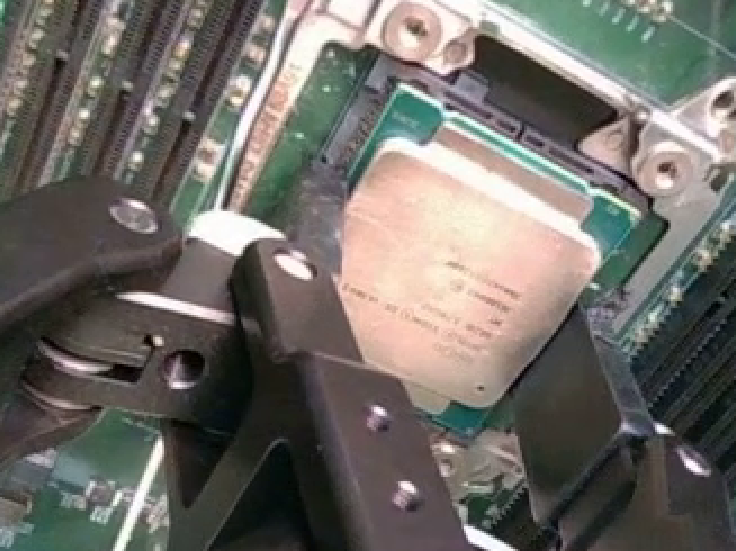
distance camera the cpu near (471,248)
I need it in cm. 14.4cm.
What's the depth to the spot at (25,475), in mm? 181mm.
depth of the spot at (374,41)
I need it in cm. 13.3cm.
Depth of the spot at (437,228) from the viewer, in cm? 14.2cm.
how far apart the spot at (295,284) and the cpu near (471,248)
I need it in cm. 4.8cm.
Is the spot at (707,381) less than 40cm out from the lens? Yes.
